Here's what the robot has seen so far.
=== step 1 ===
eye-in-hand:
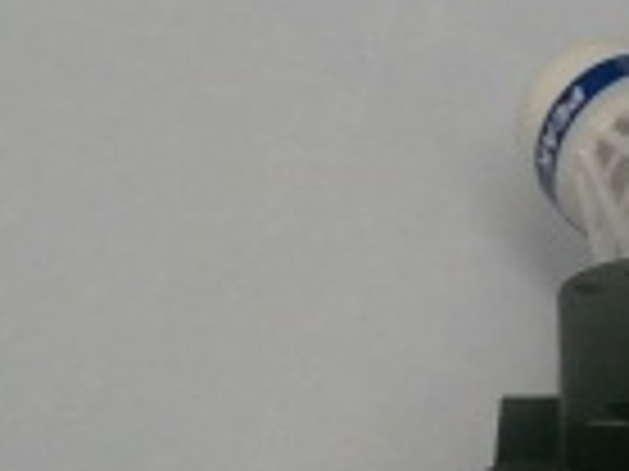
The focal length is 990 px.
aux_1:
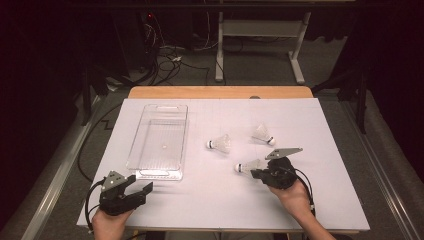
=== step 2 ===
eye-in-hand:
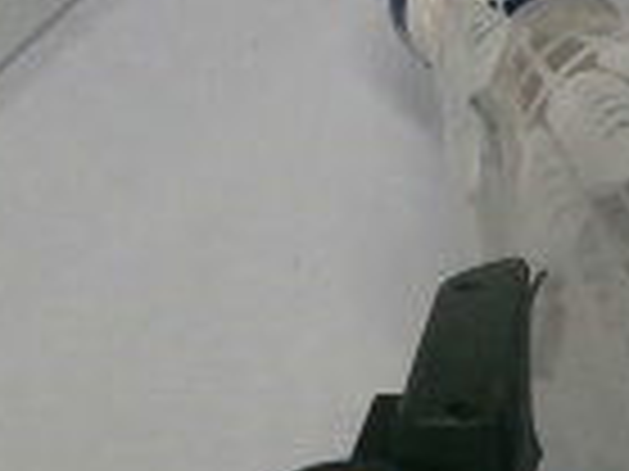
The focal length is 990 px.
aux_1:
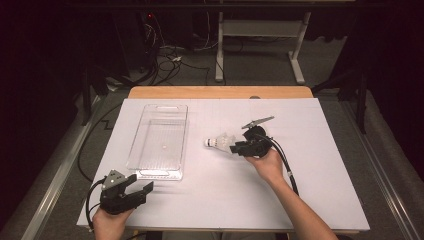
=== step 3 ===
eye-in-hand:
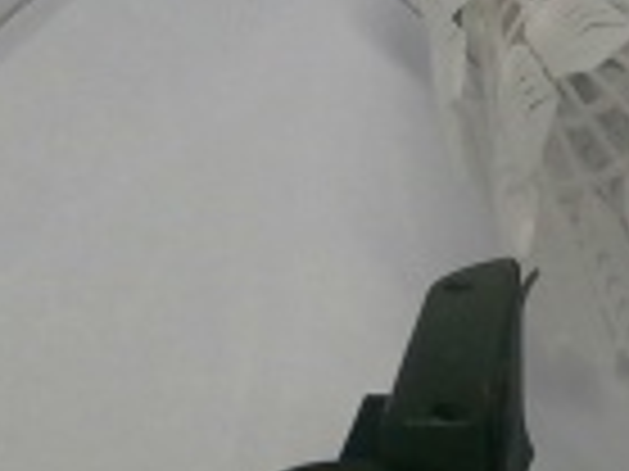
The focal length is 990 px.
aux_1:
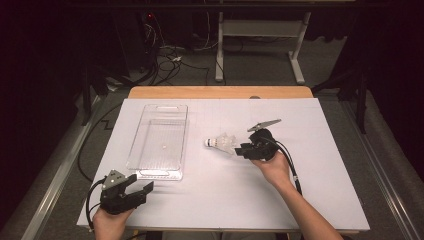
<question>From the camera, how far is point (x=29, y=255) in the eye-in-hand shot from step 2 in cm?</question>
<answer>20.8 cm</answer>
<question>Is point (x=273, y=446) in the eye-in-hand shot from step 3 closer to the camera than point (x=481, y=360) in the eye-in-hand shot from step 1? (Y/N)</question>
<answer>N</answer>
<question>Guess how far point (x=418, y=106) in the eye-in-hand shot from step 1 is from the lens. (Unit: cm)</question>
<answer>17.5 cm</answer>
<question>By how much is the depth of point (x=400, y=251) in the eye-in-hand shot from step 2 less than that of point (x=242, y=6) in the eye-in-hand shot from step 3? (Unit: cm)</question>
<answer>5.2 cm</answer>
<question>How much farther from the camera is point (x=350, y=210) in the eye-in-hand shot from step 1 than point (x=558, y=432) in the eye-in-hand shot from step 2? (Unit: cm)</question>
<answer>3.1 cm</answer>
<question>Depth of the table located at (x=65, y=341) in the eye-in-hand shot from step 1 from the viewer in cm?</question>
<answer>18.0 cm</answer>
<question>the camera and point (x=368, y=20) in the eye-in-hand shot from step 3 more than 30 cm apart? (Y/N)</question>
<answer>N</answer>
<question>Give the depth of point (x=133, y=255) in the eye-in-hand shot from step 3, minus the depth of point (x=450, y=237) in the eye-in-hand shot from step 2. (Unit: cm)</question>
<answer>3.2 cm</answer>
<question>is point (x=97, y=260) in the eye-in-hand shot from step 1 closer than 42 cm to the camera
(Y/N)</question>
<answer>Y</answer>
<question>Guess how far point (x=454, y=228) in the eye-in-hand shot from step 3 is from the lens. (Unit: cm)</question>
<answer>17.6 cm</answer>
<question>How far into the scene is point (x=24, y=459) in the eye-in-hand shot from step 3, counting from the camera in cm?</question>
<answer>18.9 cm</answer>
